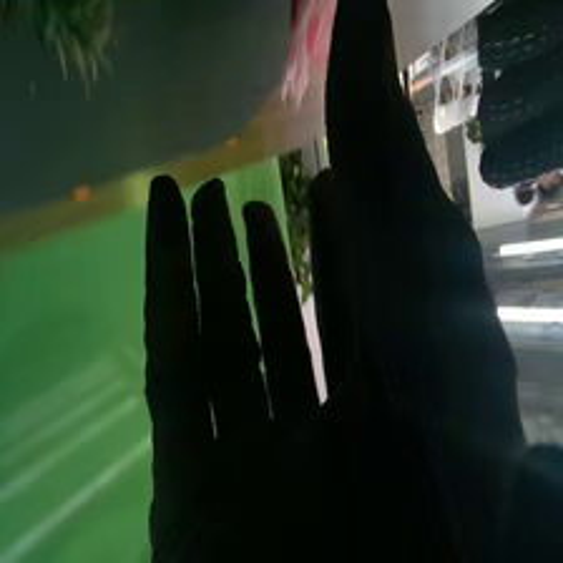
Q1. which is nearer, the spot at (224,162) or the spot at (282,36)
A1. The spot at (282,36).

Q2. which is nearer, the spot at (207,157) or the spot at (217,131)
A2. The spot at (217,131).

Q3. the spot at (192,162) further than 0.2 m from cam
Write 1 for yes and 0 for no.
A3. 1

